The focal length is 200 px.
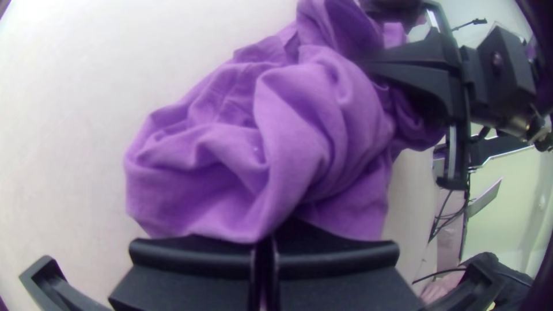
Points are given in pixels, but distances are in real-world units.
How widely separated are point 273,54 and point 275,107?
0.171 ft

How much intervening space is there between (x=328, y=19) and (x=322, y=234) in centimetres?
12.3

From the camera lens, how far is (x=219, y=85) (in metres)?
0.087

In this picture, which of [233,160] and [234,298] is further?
[233,160]

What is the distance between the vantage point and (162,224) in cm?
7.0

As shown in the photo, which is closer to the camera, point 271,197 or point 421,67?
point 271,197

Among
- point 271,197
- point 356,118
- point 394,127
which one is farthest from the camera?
point 394,127

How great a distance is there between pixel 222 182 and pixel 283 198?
0.079ft

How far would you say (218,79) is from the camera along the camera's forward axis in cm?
8.6

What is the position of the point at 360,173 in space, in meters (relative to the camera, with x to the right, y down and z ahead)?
(0.057, 0.008, 0.104)

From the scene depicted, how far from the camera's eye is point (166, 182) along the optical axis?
7.0 cm

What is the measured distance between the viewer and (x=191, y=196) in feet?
0.235

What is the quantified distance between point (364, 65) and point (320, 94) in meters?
0.069

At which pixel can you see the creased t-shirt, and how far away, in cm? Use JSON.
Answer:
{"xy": [311, 123], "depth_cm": 7.8}

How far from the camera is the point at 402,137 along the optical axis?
11.8 centimetres

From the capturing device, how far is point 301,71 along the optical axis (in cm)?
7.9

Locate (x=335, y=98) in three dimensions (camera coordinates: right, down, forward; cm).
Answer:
(3.3, -2.7, 8.2)

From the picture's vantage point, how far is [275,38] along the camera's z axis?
105 millimetres
